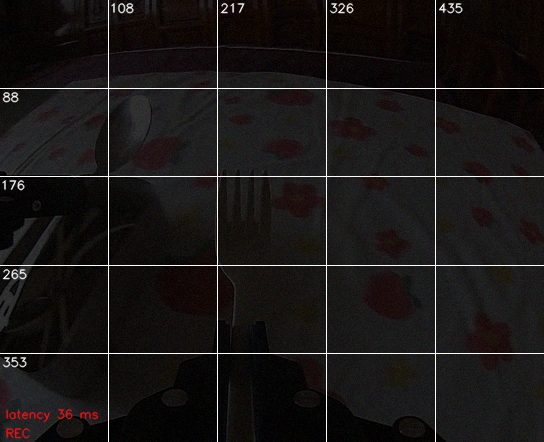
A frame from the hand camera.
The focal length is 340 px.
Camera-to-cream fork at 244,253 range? Approximately 14.3 cm.
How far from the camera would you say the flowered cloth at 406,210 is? Approximately 35.3 cm.
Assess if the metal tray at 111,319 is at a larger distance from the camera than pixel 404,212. No.
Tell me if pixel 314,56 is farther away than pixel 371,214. Yes.
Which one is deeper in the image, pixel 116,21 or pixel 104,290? Pixel 116,21.
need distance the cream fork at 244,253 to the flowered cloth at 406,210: Approximately 26.7 cm.
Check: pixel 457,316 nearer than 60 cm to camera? Yes.
